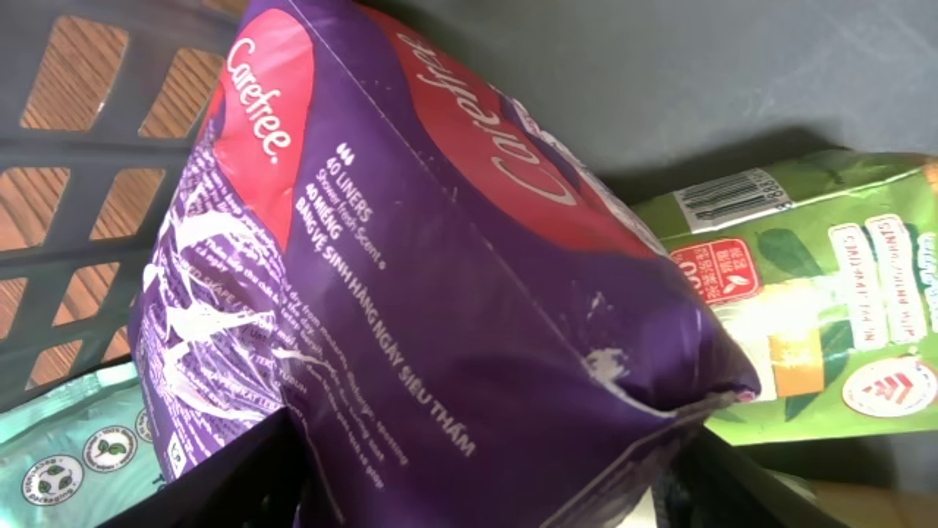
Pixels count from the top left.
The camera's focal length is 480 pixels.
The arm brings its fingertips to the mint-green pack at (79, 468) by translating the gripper 12.4 centimeters to the left, 5.2 centimeters down and 3.5 centimeters forward.
